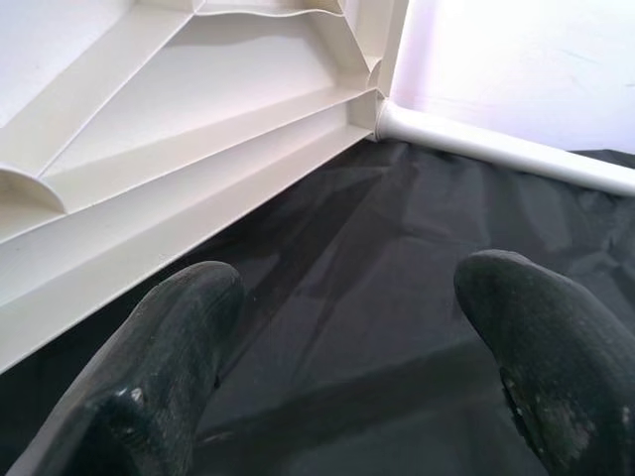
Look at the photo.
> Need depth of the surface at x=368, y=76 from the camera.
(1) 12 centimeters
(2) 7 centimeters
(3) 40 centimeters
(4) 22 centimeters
(3) 40 centimeters
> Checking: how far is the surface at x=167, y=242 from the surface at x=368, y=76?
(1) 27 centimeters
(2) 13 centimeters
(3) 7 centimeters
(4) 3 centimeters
(1) 27 centimeters
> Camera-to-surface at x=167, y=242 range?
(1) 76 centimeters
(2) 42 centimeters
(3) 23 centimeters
(3) 23 centimeters
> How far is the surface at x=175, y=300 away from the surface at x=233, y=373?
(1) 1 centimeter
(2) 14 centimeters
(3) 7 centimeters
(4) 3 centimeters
(2) 14 centimeters
